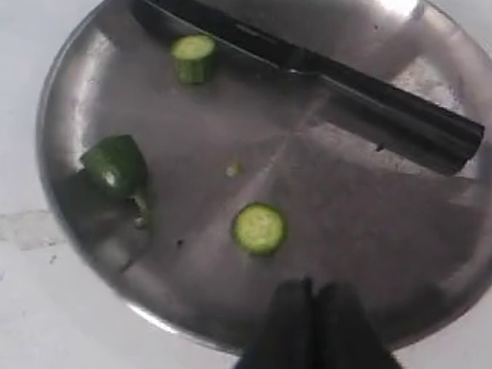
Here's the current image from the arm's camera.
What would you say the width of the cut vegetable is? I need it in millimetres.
24 millimeters

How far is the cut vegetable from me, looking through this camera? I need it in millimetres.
345 millimeters

